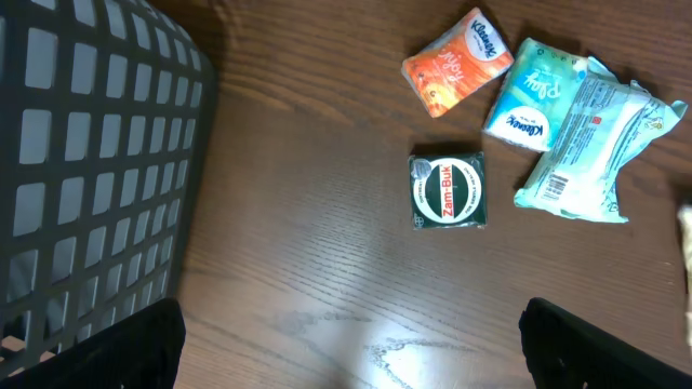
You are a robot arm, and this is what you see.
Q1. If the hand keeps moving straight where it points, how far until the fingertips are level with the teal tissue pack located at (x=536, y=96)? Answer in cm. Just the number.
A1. 20.3

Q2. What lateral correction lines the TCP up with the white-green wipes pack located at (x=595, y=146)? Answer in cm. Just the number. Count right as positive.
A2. 18.3

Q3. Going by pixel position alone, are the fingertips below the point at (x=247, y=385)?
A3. no

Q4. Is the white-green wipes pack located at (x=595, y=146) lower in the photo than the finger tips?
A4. no

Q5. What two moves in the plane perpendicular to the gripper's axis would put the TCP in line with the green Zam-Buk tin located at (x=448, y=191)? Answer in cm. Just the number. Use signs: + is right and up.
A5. 8.3, -5.5

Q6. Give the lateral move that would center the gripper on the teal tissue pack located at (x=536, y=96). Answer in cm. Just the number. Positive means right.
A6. 14.4

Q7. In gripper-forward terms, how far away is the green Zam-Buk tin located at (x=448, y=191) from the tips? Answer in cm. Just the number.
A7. 19.5

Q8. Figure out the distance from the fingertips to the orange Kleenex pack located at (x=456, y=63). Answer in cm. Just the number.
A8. 23.6

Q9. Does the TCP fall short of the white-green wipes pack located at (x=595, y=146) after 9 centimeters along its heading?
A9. yes

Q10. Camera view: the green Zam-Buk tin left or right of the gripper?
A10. right

